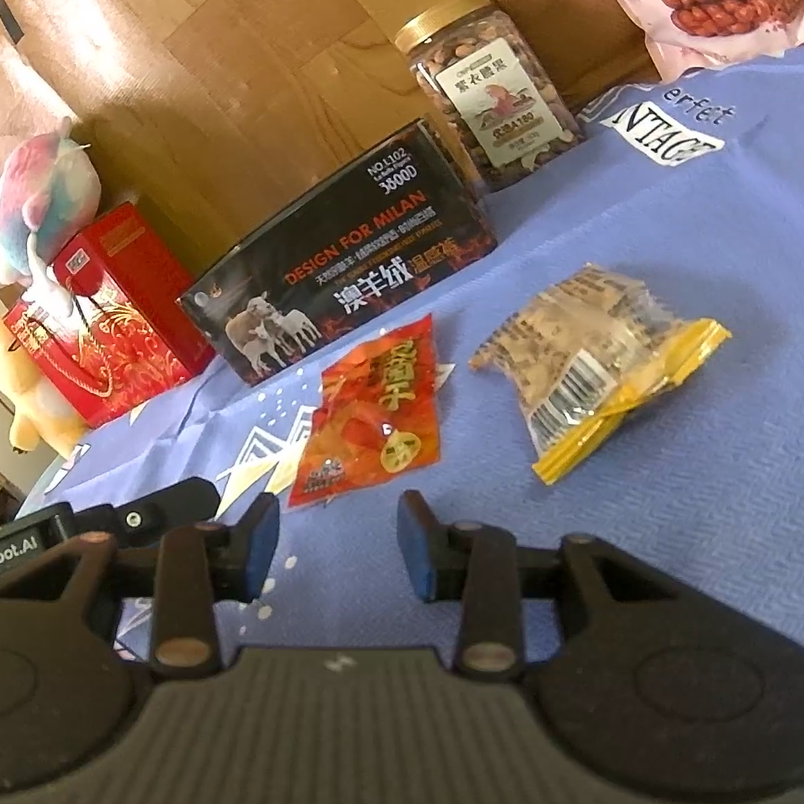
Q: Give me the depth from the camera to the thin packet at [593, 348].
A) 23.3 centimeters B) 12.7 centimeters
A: B)
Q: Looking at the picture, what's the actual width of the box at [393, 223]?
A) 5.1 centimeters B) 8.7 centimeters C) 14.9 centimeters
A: B)
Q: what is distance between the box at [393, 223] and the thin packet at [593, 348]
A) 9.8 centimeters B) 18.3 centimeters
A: B)
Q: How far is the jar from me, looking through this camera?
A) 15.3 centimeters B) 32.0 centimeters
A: B)
